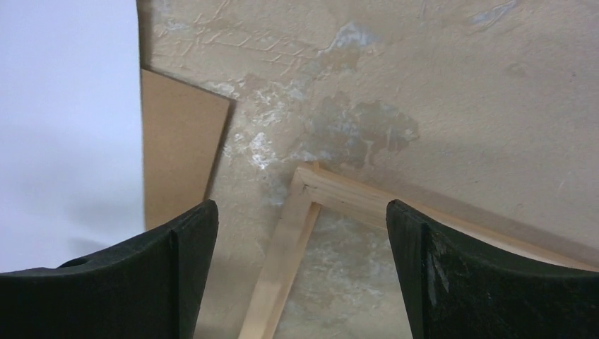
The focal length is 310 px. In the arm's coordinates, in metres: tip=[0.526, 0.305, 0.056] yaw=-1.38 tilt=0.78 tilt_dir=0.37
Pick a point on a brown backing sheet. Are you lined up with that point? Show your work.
Brown backing sheet: pixel (186, 112)
Spot straight below the gripper: (307, 198)
Error right in the picture ≈ -0.077 m
Error up in the picture ≈ 0.048 m
Picture right, in the arm's axes = (cos(yaw), sin(yaw)) = (cos(-1.38), sin(-1.38)) = (0.190, -0.982)
Picture up, in the arm's axes = (-sin(yaw), cos(yaw)) = (0.982, 0.190)
Move = error right * picture right + error up * picture up = -0.077 * (0.190, -0.982) + 0.048 * (0.982, 0.190) = (0.033, 0.085) m
Goal = tip + move = (0.526, 0.305) + (0.033, 0.085) = (0.559, 0.390) m
Distance to move = sqrt(0.033^2 + 0.085^2) = 0.091 m
Lined up (within 0.02 m)? 0.091 >= 0.02, so no
